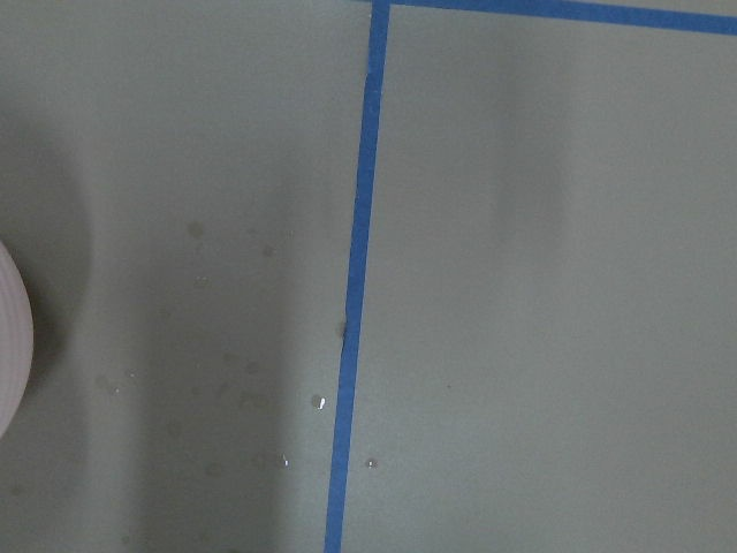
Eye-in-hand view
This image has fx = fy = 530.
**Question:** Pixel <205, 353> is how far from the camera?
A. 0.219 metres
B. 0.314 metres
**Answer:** B. 0.314 metres

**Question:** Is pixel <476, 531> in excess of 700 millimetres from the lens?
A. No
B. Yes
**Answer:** A. No

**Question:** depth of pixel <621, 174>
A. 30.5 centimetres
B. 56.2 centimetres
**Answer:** A. 30.5 centimetres

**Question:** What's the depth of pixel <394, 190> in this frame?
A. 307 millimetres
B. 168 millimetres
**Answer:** A. 307 millimetres

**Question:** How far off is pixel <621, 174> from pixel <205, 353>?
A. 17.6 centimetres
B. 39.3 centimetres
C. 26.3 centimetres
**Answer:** C. 26.3 centimetres

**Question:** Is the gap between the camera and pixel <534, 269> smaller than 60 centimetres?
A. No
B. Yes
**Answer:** B. Yes

